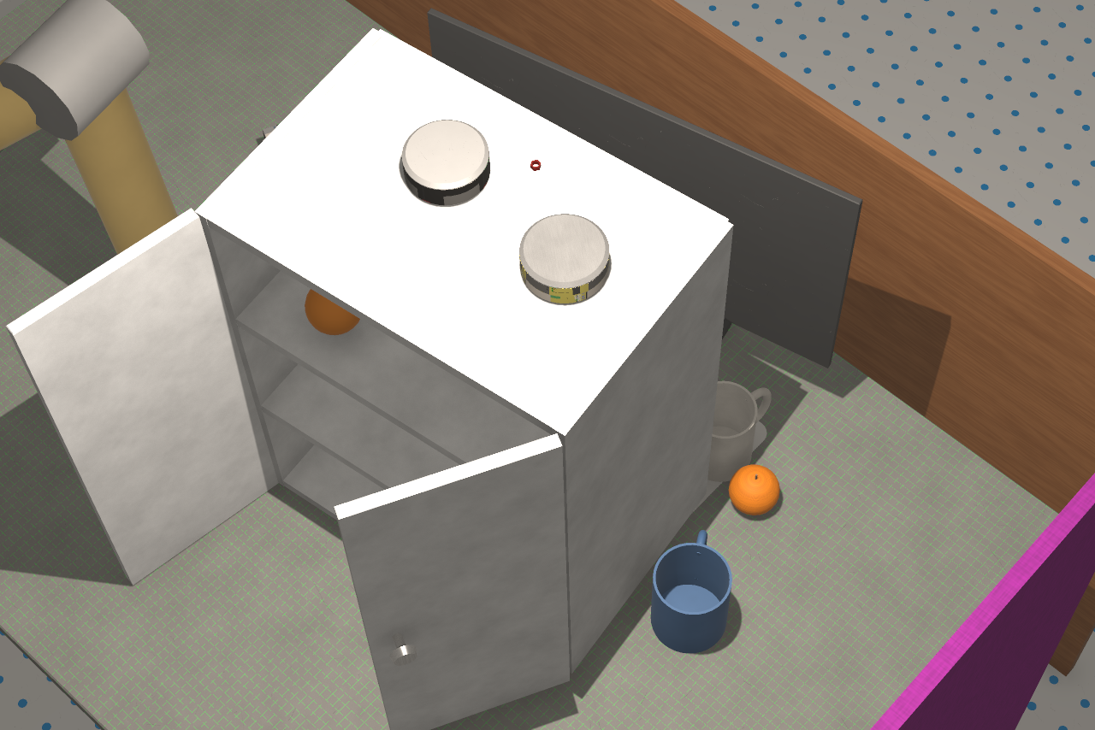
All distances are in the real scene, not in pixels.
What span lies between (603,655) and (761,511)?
0.256m

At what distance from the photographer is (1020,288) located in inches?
94.44

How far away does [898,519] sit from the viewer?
234.9cm

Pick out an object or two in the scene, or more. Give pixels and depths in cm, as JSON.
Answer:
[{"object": "mug", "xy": [732, 422], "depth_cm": 239.9}]

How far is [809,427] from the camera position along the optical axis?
7.930ft

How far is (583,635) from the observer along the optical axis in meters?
2.208

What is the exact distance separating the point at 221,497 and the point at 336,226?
53.8cm

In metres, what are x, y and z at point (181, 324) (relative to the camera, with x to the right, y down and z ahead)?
(-0.376, -0.042, 2.020)

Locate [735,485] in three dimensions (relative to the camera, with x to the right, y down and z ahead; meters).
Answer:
(0.222, 0.143, 2.326)

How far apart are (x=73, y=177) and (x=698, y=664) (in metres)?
1.077

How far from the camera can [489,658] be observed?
2.113 metres

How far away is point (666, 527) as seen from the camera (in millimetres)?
2289

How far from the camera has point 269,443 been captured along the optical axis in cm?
230.2

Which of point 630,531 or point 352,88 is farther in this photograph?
point 630,531

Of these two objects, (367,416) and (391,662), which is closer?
(391,662)

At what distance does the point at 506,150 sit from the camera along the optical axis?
1947mm

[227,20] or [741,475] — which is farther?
[227,20]

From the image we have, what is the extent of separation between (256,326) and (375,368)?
13.8cm
